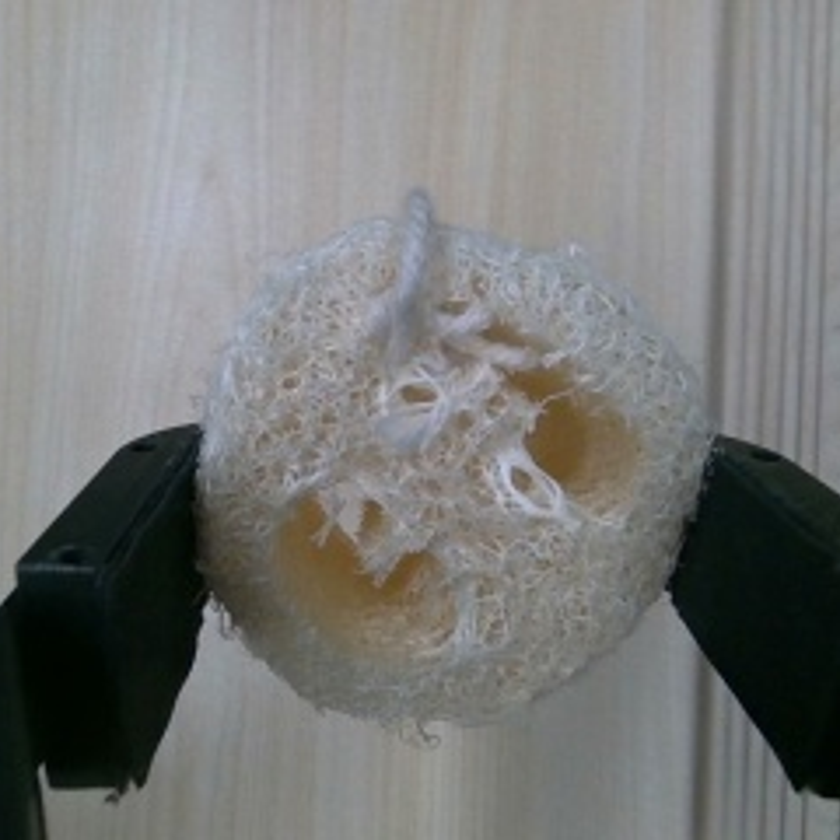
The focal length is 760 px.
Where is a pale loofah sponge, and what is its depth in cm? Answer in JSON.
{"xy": [456, 432], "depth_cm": 7.1}
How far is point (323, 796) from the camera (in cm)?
20.8
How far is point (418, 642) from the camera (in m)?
0.076
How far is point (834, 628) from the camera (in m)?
0.066
